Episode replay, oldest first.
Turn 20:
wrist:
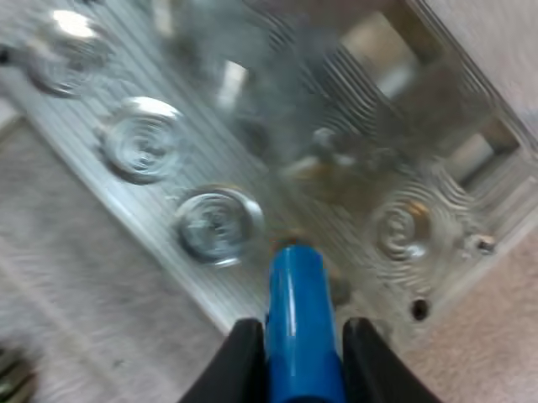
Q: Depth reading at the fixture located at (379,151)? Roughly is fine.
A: Around 25 centimeters.
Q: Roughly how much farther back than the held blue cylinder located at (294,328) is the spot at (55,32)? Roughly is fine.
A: Around 11 centimeters.
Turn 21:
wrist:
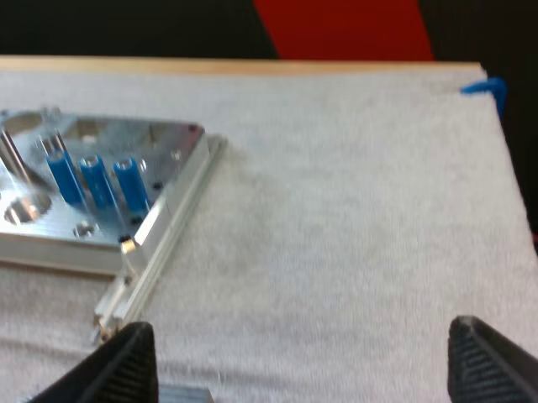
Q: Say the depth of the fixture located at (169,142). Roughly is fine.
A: Around 51 centimeters.
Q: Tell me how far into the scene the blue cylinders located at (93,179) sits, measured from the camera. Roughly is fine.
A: Around 42 centimeters.
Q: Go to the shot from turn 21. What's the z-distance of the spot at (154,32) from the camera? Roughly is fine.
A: Around 105 centimeters.
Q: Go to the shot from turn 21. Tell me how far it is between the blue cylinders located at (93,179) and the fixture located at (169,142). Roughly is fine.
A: Around 10 centimeters.
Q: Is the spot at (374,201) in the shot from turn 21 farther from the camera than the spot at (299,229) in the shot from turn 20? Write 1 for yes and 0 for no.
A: 1
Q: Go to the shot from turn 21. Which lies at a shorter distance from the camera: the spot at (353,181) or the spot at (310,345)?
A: The spot at (310,345).
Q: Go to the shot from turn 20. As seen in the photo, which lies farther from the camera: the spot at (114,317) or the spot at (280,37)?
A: The spot at (114,317).
